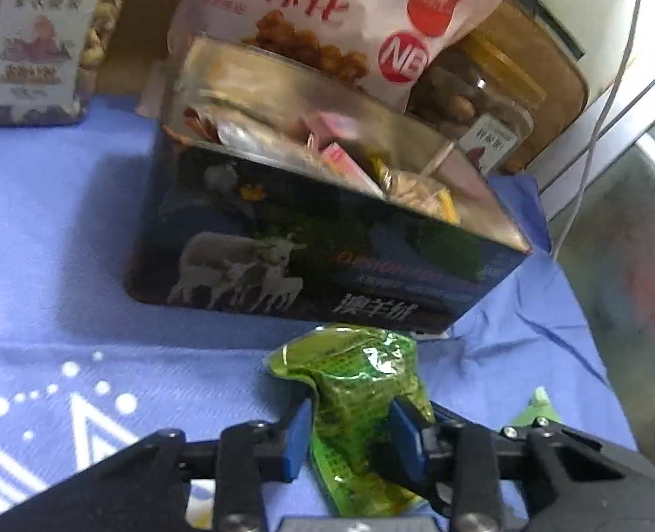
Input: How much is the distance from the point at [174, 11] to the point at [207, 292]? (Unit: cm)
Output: 22.9
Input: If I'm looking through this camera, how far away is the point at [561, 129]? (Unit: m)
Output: 0.506
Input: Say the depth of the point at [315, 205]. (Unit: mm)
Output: 149
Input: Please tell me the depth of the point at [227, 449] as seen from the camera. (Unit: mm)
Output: 83
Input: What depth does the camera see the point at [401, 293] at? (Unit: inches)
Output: 8.1
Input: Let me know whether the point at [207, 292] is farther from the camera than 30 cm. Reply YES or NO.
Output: NO
